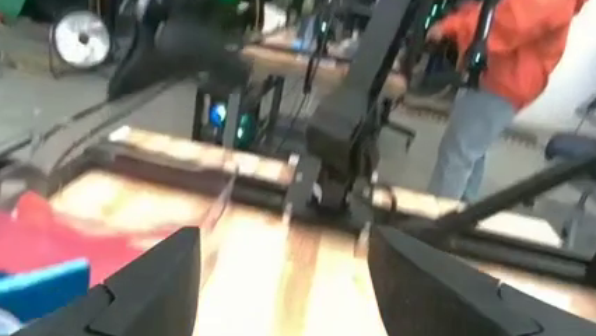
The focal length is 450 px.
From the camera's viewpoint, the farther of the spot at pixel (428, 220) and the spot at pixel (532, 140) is the spot at pixel (532, 140).
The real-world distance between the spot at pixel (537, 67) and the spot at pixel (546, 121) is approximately 2.5 meters.
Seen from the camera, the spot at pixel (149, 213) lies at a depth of 0.6 meters.
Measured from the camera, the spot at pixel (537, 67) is 1.7 meters away.
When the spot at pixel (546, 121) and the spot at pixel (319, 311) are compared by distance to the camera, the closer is the spot at pixel (319, 311).
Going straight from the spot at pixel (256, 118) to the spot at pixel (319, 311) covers 2.3 meters.
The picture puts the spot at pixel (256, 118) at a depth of 2.7 meters.
